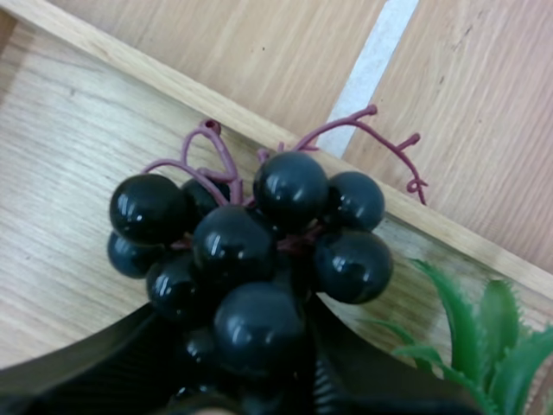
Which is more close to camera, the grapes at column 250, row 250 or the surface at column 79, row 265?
grapes at column 250, row 250
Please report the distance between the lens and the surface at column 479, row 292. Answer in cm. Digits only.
13.7
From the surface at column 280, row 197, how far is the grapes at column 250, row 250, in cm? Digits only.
1.5
